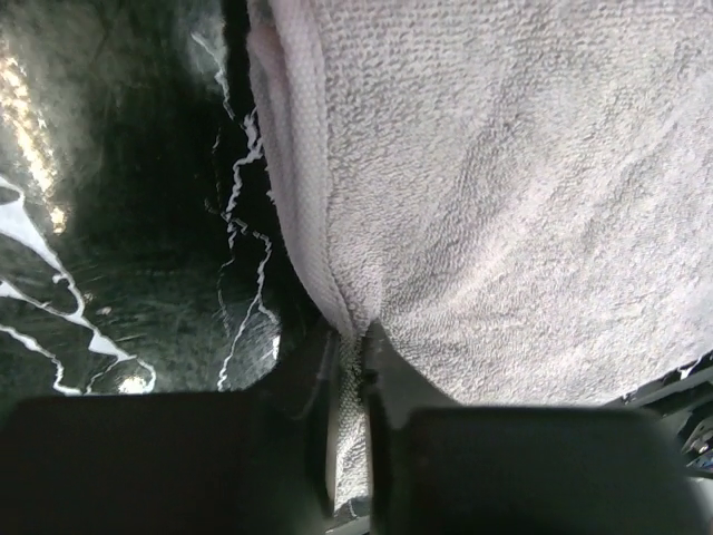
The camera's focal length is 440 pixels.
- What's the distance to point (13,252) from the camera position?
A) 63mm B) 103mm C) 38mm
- B
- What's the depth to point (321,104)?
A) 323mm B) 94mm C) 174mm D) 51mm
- B
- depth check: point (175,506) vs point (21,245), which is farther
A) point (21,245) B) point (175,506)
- A
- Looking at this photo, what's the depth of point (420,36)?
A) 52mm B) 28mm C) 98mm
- C
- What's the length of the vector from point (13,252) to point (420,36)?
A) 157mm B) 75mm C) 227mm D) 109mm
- D
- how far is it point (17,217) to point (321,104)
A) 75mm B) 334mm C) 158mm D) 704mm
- A
